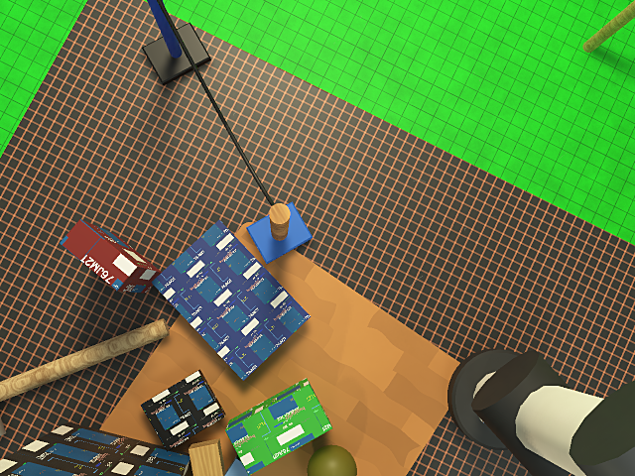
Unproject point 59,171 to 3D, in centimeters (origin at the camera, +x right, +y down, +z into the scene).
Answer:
(-36.3, -9.4, 102.1)

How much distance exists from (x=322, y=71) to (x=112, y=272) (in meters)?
1.009

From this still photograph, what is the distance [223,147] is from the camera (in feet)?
3.399

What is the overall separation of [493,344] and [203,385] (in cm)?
40.9

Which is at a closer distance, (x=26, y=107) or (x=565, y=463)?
(x=565, y=463)

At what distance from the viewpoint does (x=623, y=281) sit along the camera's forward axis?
3.443 ft

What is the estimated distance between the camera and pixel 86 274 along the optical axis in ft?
3.313

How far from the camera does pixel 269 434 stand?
91.9 cm

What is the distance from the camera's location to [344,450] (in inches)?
37.98

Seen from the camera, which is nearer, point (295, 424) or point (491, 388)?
point (491, 388)

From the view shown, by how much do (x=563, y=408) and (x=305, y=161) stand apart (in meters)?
0.503

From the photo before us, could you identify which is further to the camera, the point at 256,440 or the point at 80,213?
the point at 80,213

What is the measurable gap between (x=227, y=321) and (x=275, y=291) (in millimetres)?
76

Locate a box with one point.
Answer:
(183, 410)

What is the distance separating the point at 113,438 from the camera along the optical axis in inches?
37.85

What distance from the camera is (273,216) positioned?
799mm

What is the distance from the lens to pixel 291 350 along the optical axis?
1013mm

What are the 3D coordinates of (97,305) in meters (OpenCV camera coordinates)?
(-0.305, 0.094, 1.007)
